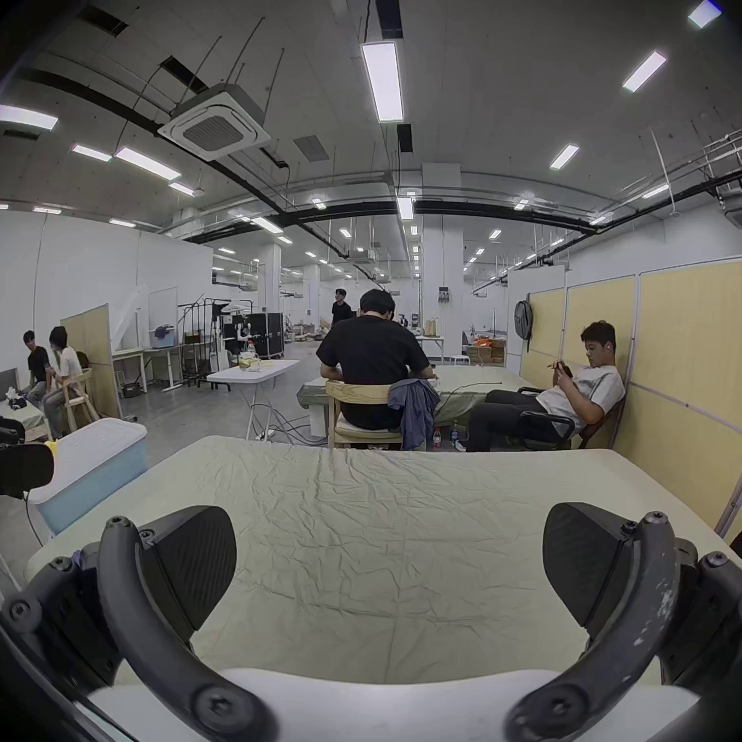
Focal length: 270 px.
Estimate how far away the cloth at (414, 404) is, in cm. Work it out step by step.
Physical size ~ 33.4 cm
Edge pixels: (406, 379), (426, 441)
Apparent size = sqrt((426 - 406)**2 + (441 - 379)**2) = 65 px
Distance = focal length * physical size / apparent size = 270 * 33.4 / 65 = 138.7 cm
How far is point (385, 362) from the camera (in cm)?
134.2
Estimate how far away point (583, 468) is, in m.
0.89
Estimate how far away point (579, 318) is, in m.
1.91
